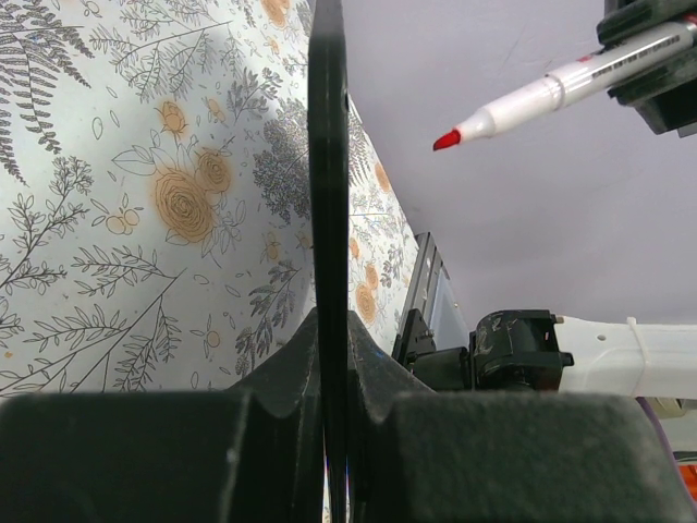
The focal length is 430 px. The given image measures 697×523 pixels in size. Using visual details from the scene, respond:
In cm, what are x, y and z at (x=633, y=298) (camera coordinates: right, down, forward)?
(45.3, 5.0, 65.2)

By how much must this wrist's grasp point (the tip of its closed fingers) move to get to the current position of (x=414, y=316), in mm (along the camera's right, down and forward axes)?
(91, 43, 364)

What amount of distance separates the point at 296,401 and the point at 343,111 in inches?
1.84

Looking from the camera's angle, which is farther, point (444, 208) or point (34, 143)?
point (444, 208)

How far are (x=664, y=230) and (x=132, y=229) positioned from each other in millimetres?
666

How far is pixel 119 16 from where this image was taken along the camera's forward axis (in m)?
0.24

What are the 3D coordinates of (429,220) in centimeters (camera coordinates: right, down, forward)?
(14.0, -7.0, 66.7)

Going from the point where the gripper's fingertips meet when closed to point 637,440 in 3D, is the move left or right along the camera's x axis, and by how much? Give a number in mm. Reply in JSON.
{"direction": "right", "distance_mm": 24}

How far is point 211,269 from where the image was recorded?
9.71 inches

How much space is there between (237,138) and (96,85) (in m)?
0.10

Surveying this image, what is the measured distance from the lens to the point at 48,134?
183mm

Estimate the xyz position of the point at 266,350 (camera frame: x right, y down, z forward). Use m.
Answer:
(-0.046, 0.054, 0.270)

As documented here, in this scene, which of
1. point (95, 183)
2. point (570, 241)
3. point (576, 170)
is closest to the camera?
point (95, 183)

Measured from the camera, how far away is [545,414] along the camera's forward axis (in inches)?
1.29

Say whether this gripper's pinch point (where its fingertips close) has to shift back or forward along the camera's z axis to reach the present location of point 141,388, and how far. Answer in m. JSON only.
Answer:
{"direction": "forward", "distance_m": 0.039}

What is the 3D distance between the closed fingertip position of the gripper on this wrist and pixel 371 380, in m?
0.07

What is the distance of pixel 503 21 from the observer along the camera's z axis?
19.77 inches

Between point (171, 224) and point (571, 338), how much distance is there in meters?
0.34

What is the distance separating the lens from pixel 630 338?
0.37 metres

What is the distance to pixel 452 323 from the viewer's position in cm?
67.9

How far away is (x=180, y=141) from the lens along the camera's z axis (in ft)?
0.83

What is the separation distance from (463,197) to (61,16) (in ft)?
1.75

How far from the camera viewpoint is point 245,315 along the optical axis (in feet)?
0.86

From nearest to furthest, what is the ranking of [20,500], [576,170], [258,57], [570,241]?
[20,500]
[258,57]
[576,170]
[570,241]

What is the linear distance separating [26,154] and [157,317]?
0.288 ft

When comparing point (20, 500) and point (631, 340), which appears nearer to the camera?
point (20, 500)

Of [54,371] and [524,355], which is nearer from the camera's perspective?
[54,371]
